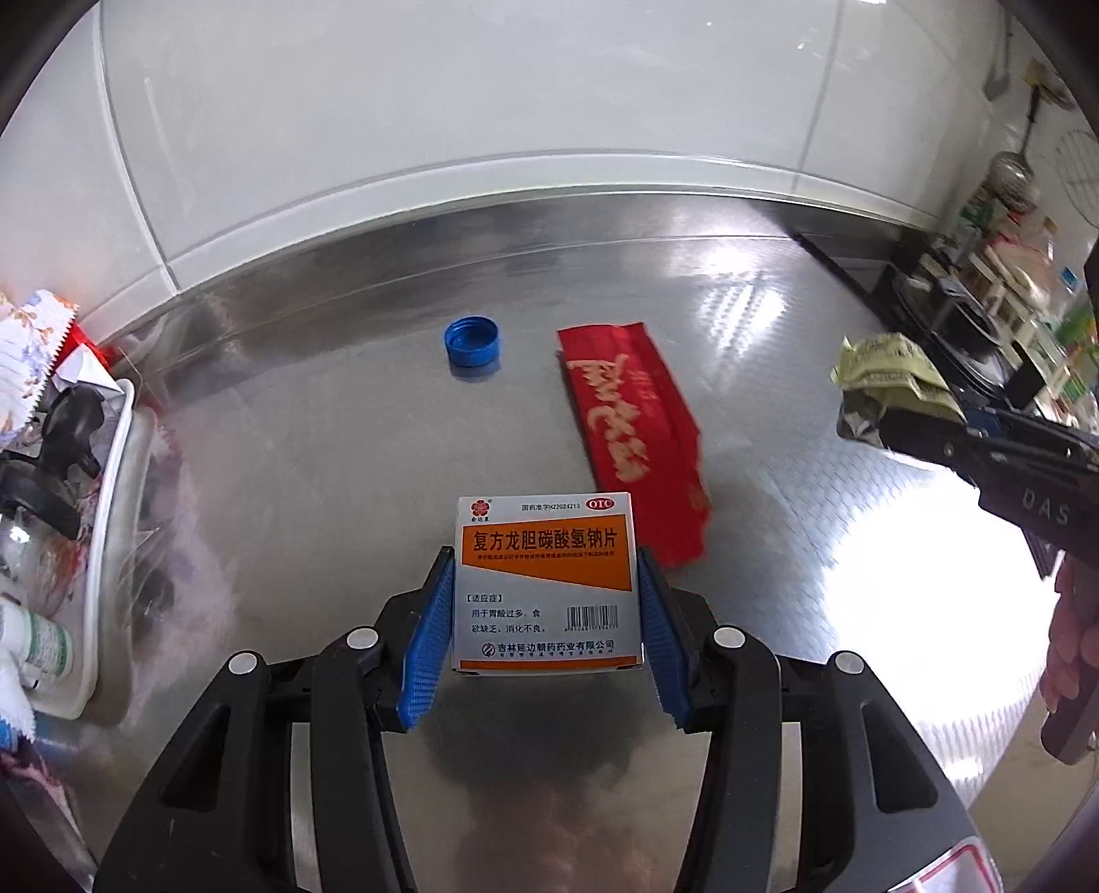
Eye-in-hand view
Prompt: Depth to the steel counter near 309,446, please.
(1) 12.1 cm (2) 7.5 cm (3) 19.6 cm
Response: 3

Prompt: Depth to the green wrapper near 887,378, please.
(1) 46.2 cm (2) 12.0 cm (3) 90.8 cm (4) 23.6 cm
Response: 2

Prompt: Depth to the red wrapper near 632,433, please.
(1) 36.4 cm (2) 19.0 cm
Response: 2

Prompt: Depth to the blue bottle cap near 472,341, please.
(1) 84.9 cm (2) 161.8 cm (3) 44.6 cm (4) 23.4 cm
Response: 4

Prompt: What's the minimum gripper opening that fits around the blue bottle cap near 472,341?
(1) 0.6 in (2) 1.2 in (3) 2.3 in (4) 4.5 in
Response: 2

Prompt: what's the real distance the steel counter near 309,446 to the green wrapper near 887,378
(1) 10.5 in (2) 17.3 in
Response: 1

